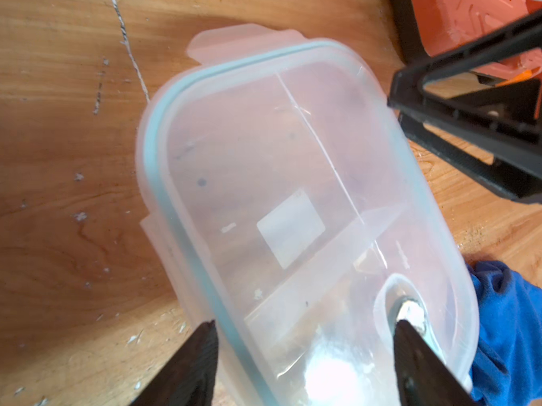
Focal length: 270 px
Operator: distance from camera to point (494, 347)?
Robot: about 0.235 meters
Operator: Figure out whether point (471, 46) or point (90, 101) is nearer the camera.
Robot: point (471, 46)
Operator: Report the depth value at point (393, 379).
Robot: about 0.170 meters
Operator: If you stretched a string from point (494, 347) straight to point (90, 101), how long would it be?
Robot: about 0.358 meters
Operator: Point (111, 281) — depth?
Robot: about 0.143 meters
Operator: Checking: how far is point (111, 281) from point (50, 363)?
Robot: about 0.035 meters
Operator: the depth at point (50, 363)?
Robot: about 0.131 meters
Operator: What is the depth value of point (15, 230)?
Robot: about 0.132 meters
